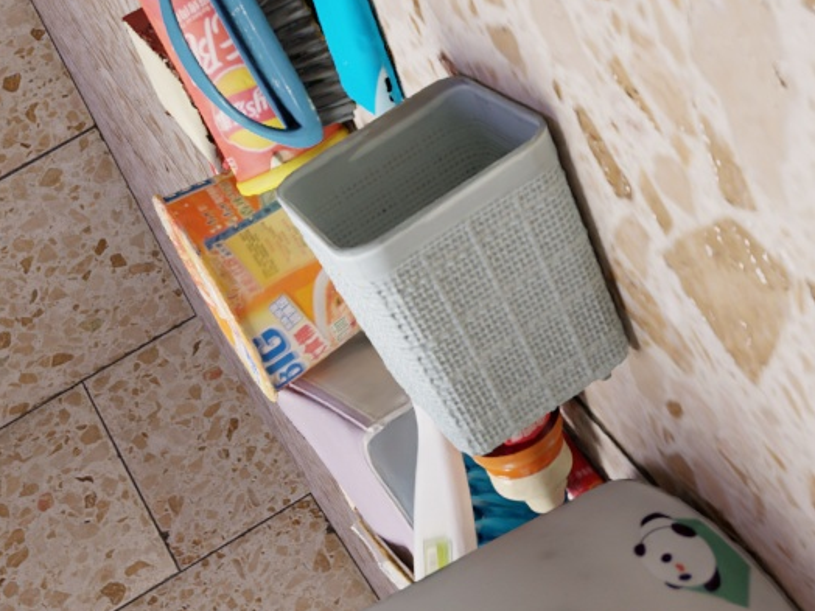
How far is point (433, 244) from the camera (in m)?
0.511
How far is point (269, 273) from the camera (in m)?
0.849
